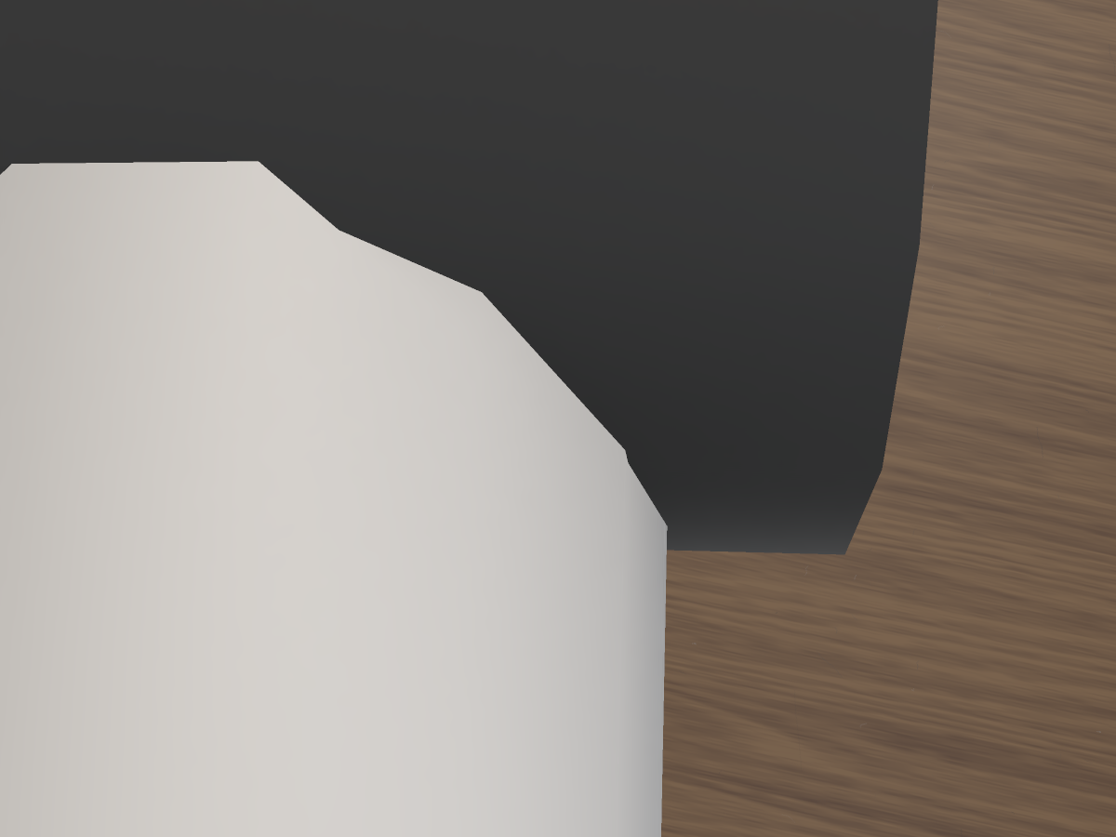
camera proximity the spot at pixel 335,794 vs the spot at pixel 1079,240: spot at pixel 335,794
lens-to-spot at pixel 742,61 distance (centimeters): 17
the spot at pixel 24,615 camera depth (centimeters): 16
range the spot at pixel 24,615 to the spot at pixel 768,74 (centimeters): 7
closest to lens, the spot at pixel 768,74 or the spot at pixel 748,743: spot at pixel 768,74
